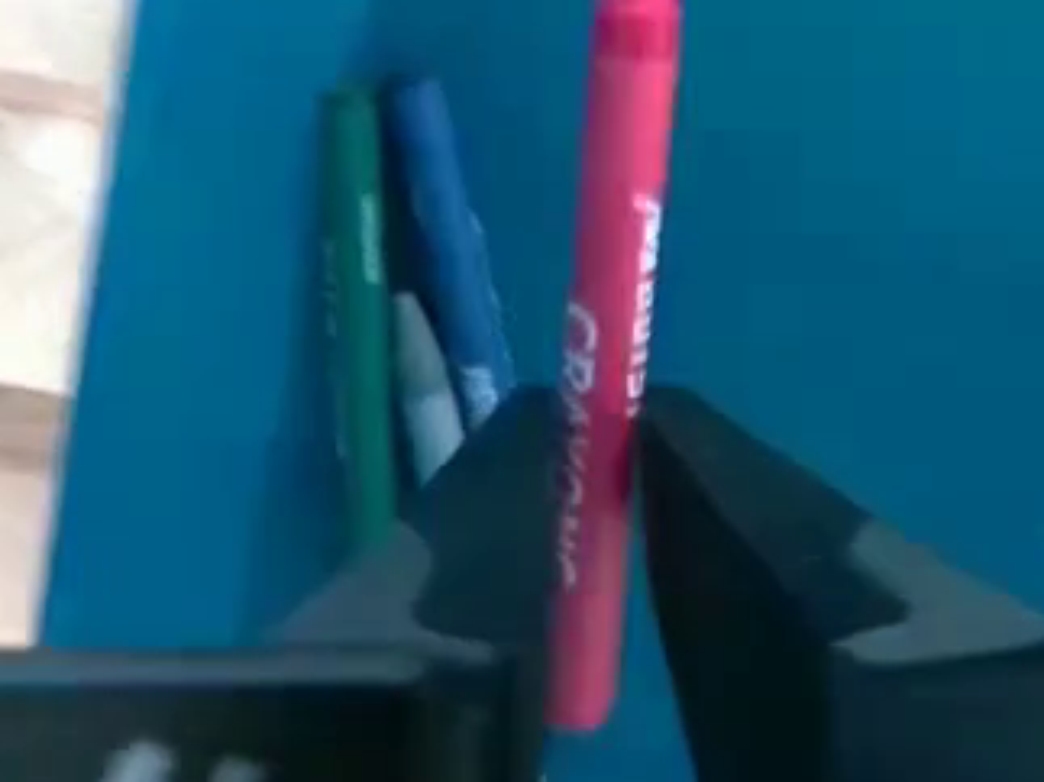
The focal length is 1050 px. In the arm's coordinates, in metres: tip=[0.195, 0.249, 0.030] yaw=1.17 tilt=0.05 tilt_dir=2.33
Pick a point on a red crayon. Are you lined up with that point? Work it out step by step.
Red crayon: pixel (631, 85)
Spot straight below the gripper: (579, 293)
Error right in the image ≈ -0.002 m
Error up in the image ≈ 0.037 m
Image right, in the arm's axes = (cos(yaw), sin(yaw)) = (cos(1.17), sin(1.17)) = (0.390, 0.921)
Image up, in the arm's axes = (-sin(yaw), cos(yaw)) = (-0.921, 0.390)
Move = error right × image right + error up × image up = -0.002 × (0.390, 0.921) + 0.037 × (-0.921, 0.390) = (-0.035, 0.013) m
Goal = tip + move = (0.195, 0.249) + (-0.035, 0.013) = (0.160, 0.262) m
Distance to move = √((-0.035)² + 0.013²) = 0.037 m
Lined up (within 0.02 m)? 0.037 ≥ 0.02, so no
